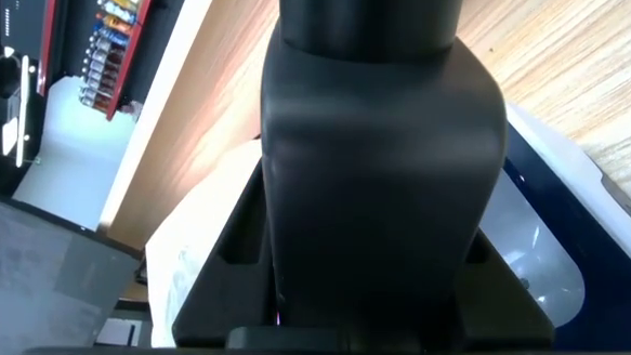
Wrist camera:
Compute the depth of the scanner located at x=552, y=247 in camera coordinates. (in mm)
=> 107 millimeters.
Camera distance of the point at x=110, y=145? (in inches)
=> 155.1 inches.
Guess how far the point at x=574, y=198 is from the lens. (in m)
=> 0.104 meters.
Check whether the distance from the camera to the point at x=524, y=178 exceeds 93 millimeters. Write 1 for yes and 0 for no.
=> 1
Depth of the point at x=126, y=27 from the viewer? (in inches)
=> 68.8 inches.
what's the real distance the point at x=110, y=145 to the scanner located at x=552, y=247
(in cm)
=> 450.2 centimeters.
